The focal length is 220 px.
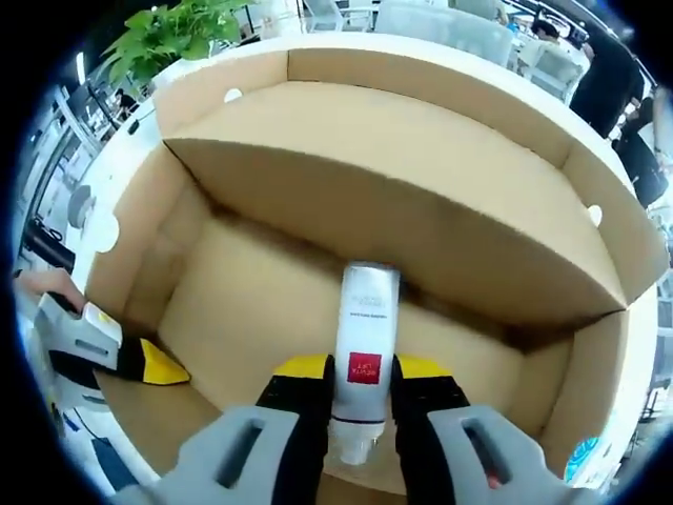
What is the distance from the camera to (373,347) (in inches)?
3.98

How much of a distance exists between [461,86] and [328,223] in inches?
6.22

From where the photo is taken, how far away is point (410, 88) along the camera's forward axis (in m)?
0.146

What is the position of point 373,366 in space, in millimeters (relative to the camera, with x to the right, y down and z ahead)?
(12, 55, 100)

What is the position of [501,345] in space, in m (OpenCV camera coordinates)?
(0.109, 0.064, 0.122)

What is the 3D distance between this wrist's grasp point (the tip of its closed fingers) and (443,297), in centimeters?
5.9

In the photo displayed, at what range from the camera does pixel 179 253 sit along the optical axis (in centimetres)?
15.4

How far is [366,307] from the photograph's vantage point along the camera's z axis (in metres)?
0.106

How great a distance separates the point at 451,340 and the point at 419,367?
5.2 centimetres

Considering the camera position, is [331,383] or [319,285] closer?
[331,383]

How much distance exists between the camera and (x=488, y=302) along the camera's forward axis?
114 millimetres

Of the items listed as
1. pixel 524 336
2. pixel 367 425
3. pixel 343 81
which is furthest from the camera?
pixel 343 81

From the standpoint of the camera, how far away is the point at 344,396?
9.8cm

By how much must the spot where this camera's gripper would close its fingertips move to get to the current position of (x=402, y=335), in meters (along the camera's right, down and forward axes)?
(0.022, -0.005, 0.004)

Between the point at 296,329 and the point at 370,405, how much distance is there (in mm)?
68

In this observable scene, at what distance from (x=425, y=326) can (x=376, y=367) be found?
0.050 m

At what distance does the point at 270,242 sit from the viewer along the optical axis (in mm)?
161

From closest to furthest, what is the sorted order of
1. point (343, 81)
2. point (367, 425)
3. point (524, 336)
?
point (367, 425) → point (524, 336) → point (343, 81)

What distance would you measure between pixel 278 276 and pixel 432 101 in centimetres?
19.0

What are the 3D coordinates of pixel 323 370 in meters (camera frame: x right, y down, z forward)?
(-0.012, 0.052, 0.090)

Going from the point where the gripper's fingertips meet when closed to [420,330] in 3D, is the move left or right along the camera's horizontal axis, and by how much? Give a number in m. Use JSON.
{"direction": "right", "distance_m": 0.034}

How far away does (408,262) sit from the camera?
116 mm

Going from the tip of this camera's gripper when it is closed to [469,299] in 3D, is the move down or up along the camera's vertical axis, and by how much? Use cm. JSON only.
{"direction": "up", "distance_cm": 2.9}

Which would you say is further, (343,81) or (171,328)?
(343,81)

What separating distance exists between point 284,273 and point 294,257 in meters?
0.014

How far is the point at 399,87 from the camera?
149 mm

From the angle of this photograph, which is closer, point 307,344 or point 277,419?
point 277,419
